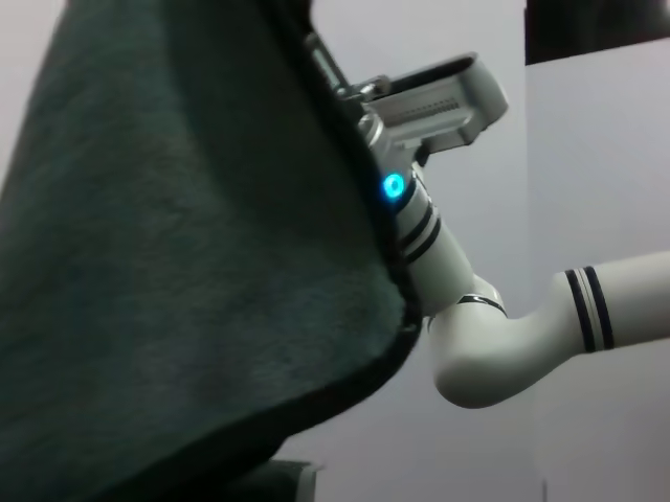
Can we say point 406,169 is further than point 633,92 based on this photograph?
No

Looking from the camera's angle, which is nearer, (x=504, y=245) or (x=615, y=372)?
(x=504, y=245)

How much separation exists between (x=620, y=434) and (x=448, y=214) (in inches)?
26.00

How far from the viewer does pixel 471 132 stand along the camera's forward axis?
29.4 centimetres

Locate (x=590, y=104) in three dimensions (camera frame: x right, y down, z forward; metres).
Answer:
(0.568, -0.326, 1.394)

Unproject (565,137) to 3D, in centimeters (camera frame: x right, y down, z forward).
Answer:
(51.3, -25.3, 139.0)

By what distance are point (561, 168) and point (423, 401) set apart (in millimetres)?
811

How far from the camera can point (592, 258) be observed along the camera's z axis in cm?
128.2

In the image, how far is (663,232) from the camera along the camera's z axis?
1250 millimetres

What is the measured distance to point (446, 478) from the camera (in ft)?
2.380

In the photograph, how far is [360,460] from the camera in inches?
29.61

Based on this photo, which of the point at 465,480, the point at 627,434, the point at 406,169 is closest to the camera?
the point at 406,169

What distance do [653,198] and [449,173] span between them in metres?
0.681

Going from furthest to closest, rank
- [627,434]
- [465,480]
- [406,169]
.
1. [627,434]
2. [465,480]
3. [406,169]

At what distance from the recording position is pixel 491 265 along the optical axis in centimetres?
76.8

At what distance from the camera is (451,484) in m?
0.723

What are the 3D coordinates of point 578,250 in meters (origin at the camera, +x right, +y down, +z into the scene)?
(0.505, -0.007, 1.297)

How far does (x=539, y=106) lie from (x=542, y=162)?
0.144 meters

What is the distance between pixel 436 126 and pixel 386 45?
61.0 centimetres

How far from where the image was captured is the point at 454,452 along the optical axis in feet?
2.394

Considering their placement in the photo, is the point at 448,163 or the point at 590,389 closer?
the point at 448,163

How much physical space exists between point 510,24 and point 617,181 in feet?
2.030

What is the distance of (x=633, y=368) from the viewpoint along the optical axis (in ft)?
3.924
